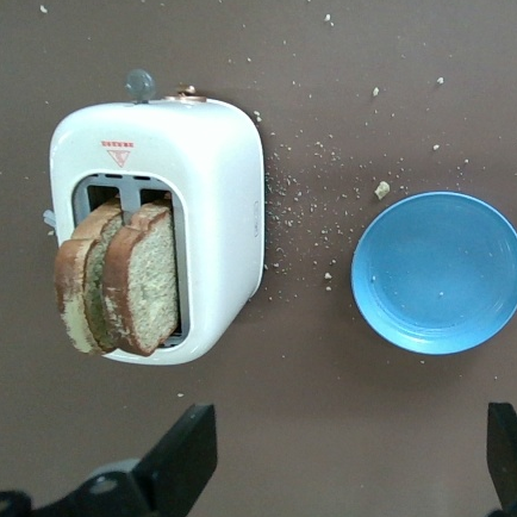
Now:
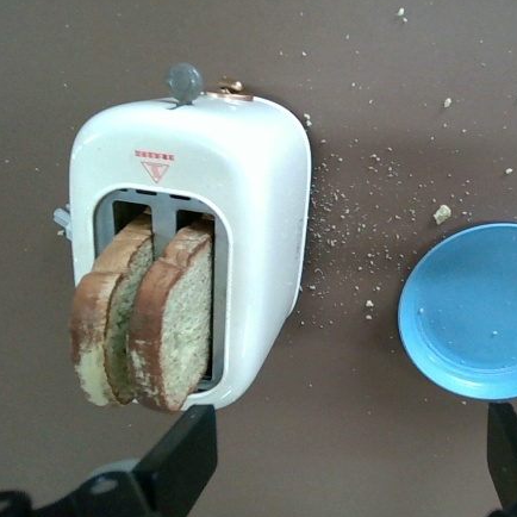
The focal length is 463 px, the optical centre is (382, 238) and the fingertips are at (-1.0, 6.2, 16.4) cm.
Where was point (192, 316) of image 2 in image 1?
[157, 275]
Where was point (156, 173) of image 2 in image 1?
[120, 158]
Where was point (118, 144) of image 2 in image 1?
[87, 137]
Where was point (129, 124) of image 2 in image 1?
[95, 121]
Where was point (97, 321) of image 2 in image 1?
[76, 275]
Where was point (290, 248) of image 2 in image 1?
[246, 223]
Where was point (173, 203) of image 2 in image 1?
[136, 183]
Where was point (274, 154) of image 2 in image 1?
[223, 141]
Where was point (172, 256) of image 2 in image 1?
[136, 223]
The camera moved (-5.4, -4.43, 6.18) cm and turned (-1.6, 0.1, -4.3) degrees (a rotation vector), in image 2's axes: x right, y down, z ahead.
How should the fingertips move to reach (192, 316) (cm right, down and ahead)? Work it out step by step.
In image 1: (157, 275)
Lens distortion: small
Corrected for the turn = (157, 275) rotated by (1.6, -0.1, 4.3) degrees = (155, 245)
Disparity in y = 245 - 316 = -71 px
Pixels from centre = 245 - 238 = 7 px
Depth = (focal length * move down - pixels from centre * move ahead) / disparity = (463 * (-4.43) - 7 * 6.18) / (-71) = (-2051.09 - 43.26) / (-71) = -2094.35 / (-71) = 29.5 cm
Right of the camera = (x - centre x) * depth / focal length = (192 - 382) * 29.5 / 463 = -12.1 cm
Down from the camera = (y - centre y) * depth / focal length = (316 - 238) * 29.5 / 463 = 5.0 cm
Offset = (right, down, depth) - fingertips = (-12.1, 5.0, 29.5) - (-1.0, 6.2, 16.4) = (-11.1, -1.2, 13.1) cm
If I closed now, would that point be between the fingertips? no
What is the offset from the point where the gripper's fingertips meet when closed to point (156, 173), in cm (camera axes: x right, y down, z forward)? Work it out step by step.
In image 1: (120, 158)
Lens distortion: small
Corrected for the turn = (120, 158) rotated by (1.6, -0.1, 4.3) degrees = (125, 125)
Disparity in y = 125 - 173 = -48 px
Pixels from centre = 125 - 238 = -113 px
Depth = (focal length * move down - pixels from centre * move ahead) / disparity = (463 * (-4.43) - (-113) * 6.18) / (-48) = (-2051.09 - (-698.34)) / (-48) = -1352.75 / (-48) = 28.2 cm
Right of the camera = (x - centre x) * depth / focal length = (156 - 382) * 28.2 / 463 = -13.8 cm
Down from the camera = (y - centre y) * depth / focal length = (173 - 238) * 28.2 / 463 = -4.0 cm
Offset = (right, down, depth) - fingertips = (-13.8, -4.0, 28.2) - (-1.0, 6.2, 16.4) = (-12.8, -10.2, 11.8) cm
If I closed now, would that point be between the fingertips? no
